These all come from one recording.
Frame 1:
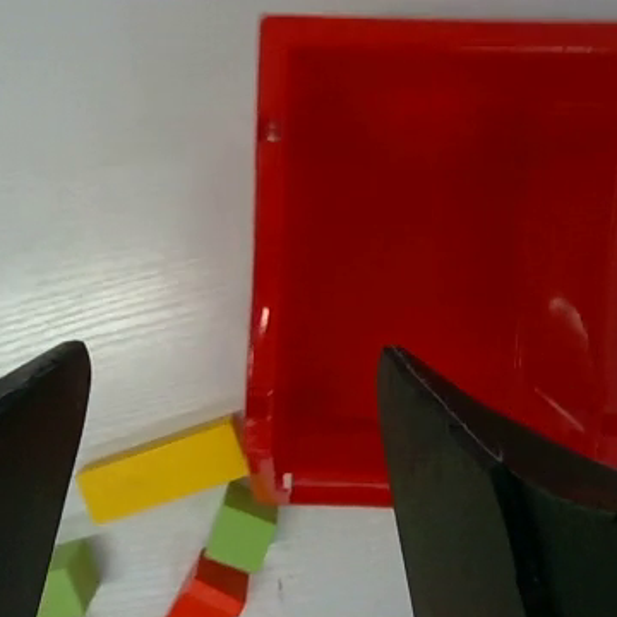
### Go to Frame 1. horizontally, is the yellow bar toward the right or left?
Left

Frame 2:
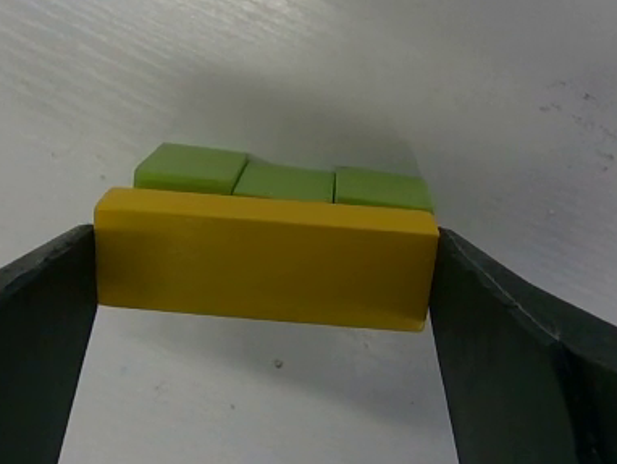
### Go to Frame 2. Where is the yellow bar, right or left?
Left

